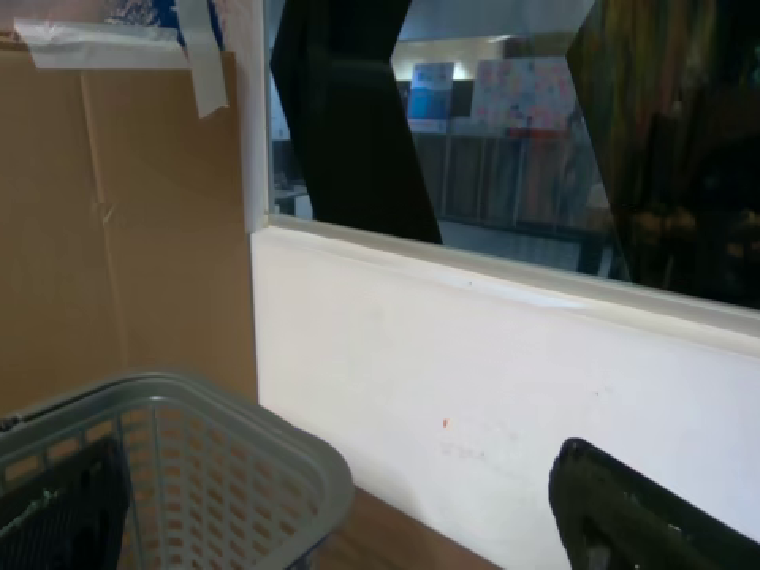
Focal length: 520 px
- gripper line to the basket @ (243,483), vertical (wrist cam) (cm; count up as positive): -30.5
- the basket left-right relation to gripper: left
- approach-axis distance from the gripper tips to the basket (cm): 27.8
